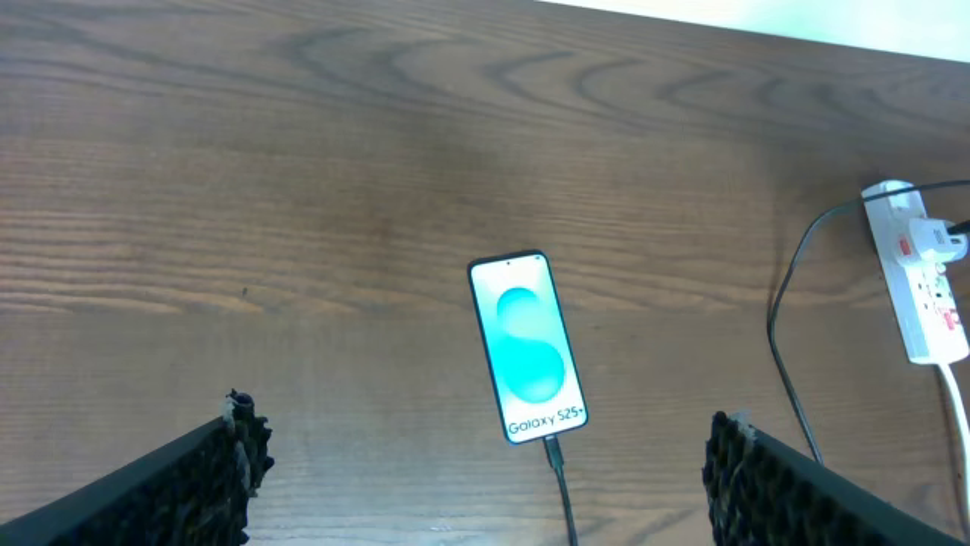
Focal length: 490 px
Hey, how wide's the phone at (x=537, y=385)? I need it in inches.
approximately 2.9 inches
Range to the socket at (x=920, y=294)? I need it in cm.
approximately 52.2 centimetres
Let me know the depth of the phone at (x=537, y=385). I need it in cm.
approximately 41.8 centimetres
